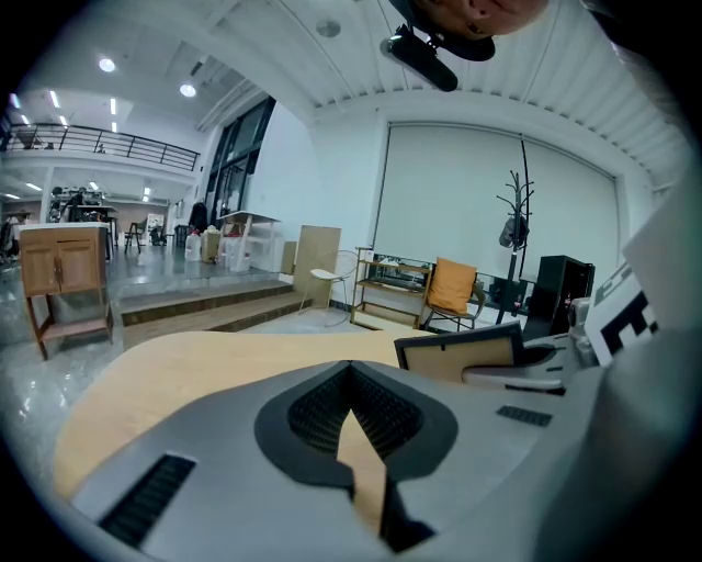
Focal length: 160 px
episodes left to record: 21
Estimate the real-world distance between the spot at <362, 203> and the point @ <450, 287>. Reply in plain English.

The Euclidean distance from the spot at <362, 203> to the point @ <450, 287> measures 1.31 meters.

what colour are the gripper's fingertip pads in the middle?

They're black.

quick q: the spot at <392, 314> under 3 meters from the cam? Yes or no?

Yes

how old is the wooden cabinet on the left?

Can't tell its age from the photo.

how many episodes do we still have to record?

There are 21 episodes left to record.

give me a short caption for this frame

Fisheye view from a gripper over a wooden table in a bright, open indoor space with a mezzanine.

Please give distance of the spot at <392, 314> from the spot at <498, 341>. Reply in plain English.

The distance from the spot at <392, 314> to the spot at <498, 341> is 1.71 meters.

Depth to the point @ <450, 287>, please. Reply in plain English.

In camera coordinates, the point @ <450, 287> has a depth of 1.37 meters.

